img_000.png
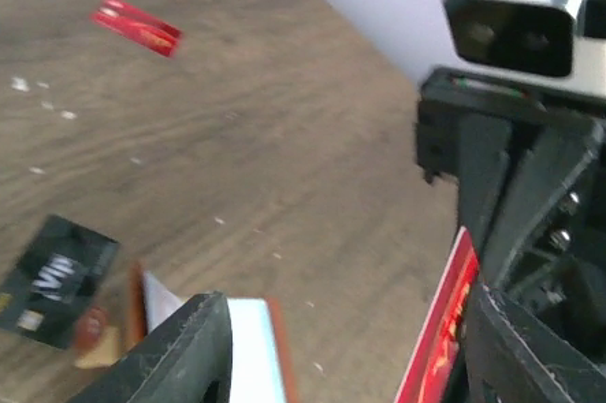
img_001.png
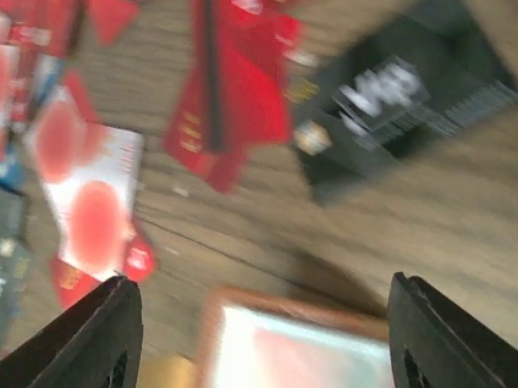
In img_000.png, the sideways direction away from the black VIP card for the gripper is right.
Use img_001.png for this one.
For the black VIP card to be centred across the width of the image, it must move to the left.
